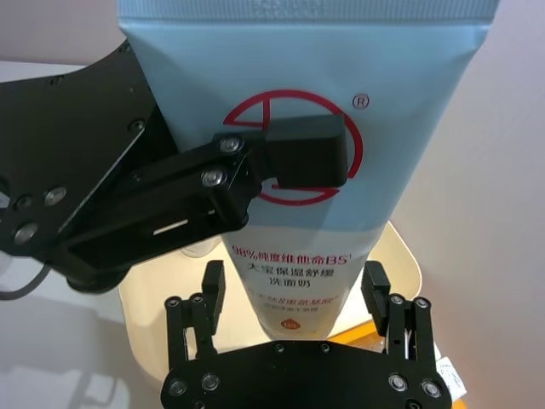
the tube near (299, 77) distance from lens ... 72 mm
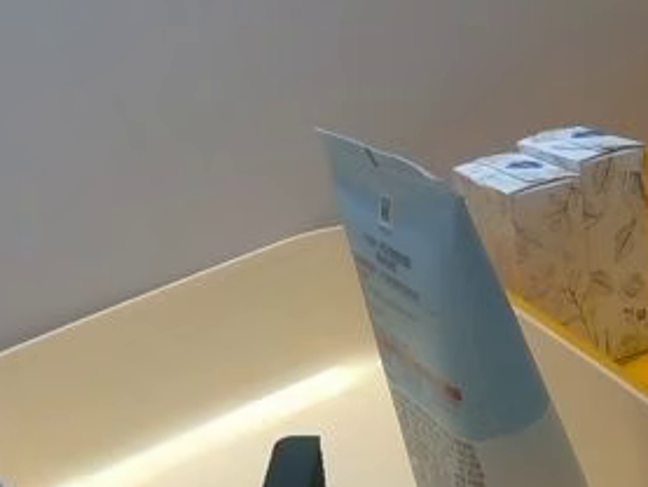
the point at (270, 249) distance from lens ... 482 mm
